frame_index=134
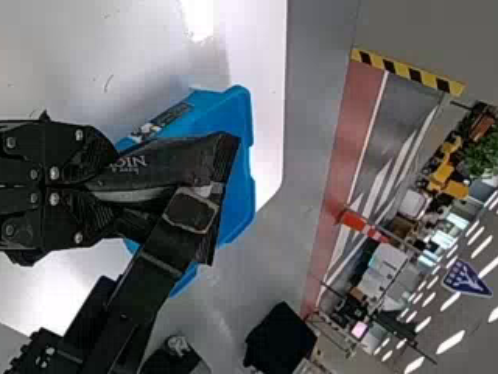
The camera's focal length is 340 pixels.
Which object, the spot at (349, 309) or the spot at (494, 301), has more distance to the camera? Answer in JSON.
{"answer": "spot at (349, 309)"}
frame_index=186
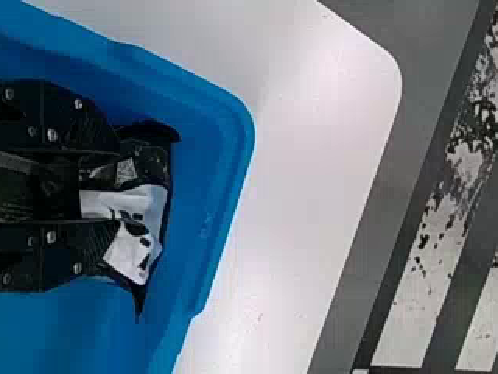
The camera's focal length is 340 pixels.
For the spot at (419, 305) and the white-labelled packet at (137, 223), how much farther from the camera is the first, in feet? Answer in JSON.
{"answer_ft": 5.0}
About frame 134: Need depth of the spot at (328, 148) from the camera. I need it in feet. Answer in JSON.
{"answer_ft": 10.9}
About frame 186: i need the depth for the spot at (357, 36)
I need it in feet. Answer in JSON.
{"answer_ft": 1.0}
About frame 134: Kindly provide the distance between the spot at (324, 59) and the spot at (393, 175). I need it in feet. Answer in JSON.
{"answer_ft": 15.8}
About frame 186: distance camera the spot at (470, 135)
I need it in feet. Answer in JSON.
{"answer_ft": 5.6}
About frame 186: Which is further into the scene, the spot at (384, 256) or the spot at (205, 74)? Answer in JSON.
{"answer": "spot at (384, 256)"}
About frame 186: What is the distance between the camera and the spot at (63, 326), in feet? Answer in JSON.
{"answer_ft": 0.7}
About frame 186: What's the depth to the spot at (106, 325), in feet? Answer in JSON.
{"answer_ft": 0.8}
